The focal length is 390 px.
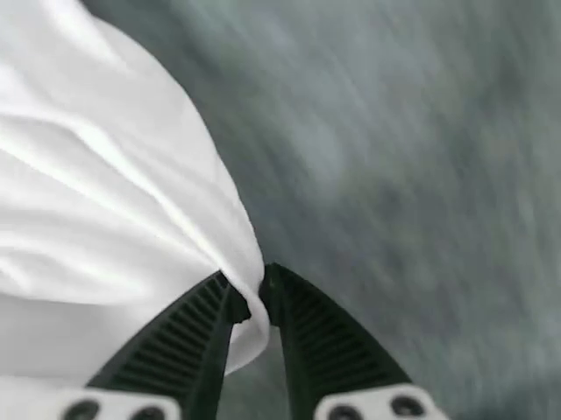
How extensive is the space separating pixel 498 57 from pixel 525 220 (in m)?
0.055

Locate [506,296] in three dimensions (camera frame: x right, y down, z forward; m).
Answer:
(0.079, 0.031, 0.144)

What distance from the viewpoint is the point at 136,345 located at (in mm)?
89

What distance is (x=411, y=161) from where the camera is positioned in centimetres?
12.2

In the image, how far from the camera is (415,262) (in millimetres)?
133

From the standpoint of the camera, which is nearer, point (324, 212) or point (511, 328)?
point (324, 212)

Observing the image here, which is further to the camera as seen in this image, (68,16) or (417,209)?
(417,209)

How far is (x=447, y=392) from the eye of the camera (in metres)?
0.154

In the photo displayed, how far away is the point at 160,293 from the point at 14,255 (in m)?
0.039

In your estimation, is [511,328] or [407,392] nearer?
[407,392]

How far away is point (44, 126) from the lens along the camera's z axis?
0.327 ft

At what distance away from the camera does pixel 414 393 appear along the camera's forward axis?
76 millimetres

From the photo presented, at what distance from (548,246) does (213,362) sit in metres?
0.121

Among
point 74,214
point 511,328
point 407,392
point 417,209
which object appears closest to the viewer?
point 407,392

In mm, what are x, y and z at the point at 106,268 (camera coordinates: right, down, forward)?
(-51, 16, 112)

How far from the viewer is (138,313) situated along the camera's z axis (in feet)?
0.394

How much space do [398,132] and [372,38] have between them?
0.090 ft

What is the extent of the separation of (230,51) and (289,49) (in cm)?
1.6

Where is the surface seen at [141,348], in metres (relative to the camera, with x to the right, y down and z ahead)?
(-0.033, 0.031, 0.088)

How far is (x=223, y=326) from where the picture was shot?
104 millimetres

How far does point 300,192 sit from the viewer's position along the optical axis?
11.9 centimetres

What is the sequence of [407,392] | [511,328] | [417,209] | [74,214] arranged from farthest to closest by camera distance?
[511,328], [417,209], [74,214], [407,392]

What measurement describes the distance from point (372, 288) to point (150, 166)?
0.080 m
